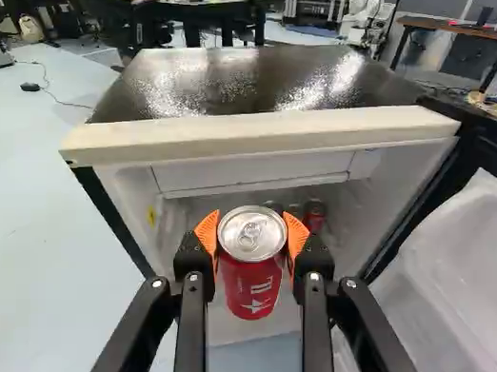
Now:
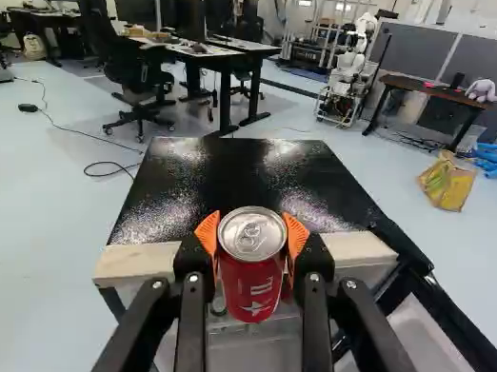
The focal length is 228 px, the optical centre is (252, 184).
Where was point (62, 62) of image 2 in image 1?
[59, 42]
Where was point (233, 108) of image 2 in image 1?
hidden
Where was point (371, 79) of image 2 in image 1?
[388, 24]
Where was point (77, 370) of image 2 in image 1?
[99, 322]
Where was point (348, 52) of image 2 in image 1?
out of view
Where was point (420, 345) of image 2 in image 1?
[494, 231]
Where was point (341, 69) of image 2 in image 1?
[354, 14]
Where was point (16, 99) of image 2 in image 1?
[18, 80]
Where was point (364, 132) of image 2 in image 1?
hidden
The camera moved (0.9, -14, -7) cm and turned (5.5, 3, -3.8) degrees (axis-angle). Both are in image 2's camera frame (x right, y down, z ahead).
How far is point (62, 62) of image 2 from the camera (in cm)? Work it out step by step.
In image 1: (59, 42)
Lens distortion: too large to triangulate
Depth ≈ 416.8 cm
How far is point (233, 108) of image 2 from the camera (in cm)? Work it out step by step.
In image 1: hidden, so can't triangulate
Depth ≈ 306.0 cm
